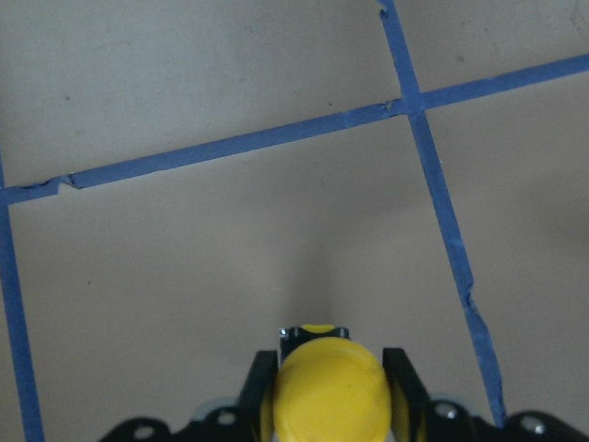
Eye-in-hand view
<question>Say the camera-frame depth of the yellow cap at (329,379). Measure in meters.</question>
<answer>0.143 m</answer>
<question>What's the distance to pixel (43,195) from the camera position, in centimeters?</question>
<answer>24.5 cm</answer>
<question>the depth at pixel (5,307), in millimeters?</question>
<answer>239 mm</answer>
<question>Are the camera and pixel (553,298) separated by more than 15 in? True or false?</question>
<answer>false</answer>
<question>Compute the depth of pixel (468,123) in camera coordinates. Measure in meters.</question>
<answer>0.242 m</answer>
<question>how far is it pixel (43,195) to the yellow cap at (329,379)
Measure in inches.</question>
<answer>7.7 in</answer>
